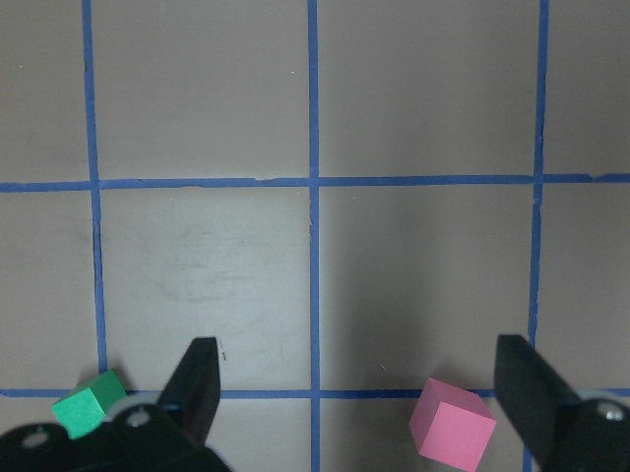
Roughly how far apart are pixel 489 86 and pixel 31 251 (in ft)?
1.73

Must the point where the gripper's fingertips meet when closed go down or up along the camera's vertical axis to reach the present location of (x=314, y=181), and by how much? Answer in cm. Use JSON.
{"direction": "up", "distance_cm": 9.6}

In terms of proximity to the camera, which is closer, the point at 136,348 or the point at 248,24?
the point at 248,24

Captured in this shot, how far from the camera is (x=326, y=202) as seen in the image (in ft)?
1.63

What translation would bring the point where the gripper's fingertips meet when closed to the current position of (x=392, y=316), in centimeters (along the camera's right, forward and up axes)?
(6.5, 34.7, -5.1)

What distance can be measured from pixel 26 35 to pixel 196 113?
0.652ft

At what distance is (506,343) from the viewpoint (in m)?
0.14

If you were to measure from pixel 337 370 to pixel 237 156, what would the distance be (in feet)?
0.85

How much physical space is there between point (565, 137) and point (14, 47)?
1.946 feet

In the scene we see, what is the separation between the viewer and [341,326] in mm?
508

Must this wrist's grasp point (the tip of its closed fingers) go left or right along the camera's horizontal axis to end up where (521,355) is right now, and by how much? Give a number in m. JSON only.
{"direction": "right", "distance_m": 0.043}

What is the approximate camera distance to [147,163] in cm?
49.6

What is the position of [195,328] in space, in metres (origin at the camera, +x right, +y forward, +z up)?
(-0.141, 0.512, -0.105)

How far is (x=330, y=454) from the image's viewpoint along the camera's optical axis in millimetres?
521

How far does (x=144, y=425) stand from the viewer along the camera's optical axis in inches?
3.78

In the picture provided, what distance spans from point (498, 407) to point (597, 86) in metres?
0.36

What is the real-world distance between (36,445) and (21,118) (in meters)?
0.51

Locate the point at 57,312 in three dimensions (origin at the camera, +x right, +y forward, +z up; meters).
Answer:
(-0.296, 0.513, -0.087)

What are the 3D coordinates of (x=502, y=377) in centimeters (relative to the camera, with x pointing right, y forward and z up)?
(5.4, 13.8, -4.3)

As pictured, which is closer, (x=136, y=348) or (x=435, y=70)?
(x=435, y=70)

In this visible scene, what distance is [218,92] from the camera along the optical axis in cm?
48.8

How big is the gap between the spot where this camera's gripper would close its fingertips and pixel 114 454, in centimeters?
8.7

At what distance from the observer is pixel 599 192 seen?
0.49 meters

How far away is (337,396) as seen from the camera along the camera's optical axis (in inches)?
20.27
